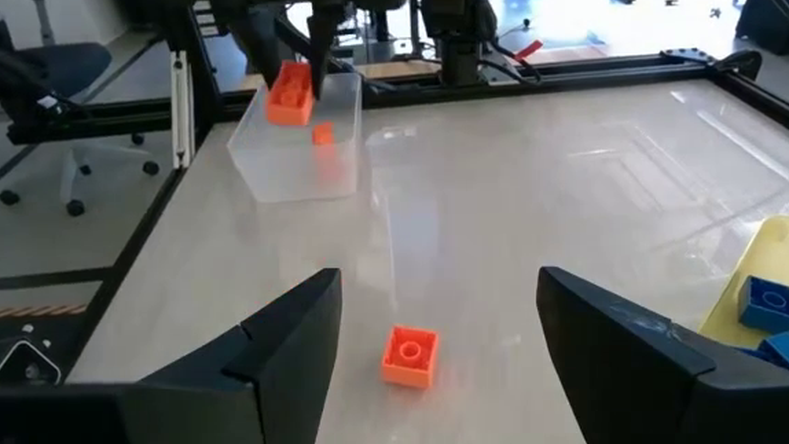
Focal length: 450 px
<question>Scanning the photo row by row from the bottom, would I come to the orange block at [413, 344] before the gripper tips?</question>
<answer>yes</answer>
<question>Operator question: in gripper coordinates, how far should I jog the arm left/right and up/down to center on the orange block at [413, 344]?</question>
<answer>left 0.3 in; down 5.0 in</answer>
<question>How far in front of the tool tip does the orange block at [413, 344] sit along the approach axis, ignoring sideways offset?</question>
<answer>5.9 in</answer>
